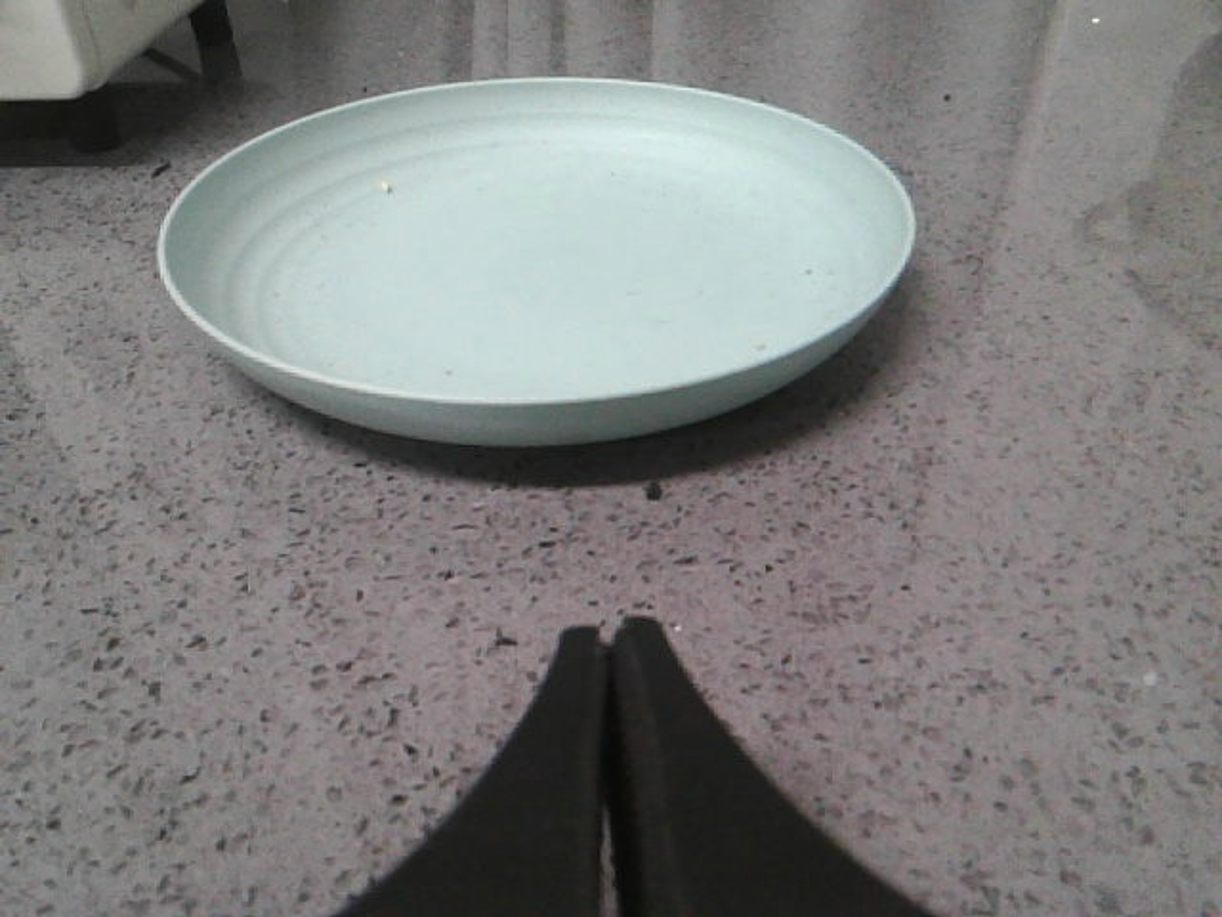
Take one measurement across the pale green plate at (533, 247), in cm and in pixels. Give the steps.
Real size ≈ 18.1 cm
Edge pixels: (157, 262), (909, 262)
Apparent size = 909 − 157 = 752 px
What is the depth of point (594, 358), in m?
0.24
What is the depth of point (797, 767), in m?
0.15
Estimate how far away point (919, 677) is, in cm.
16.4
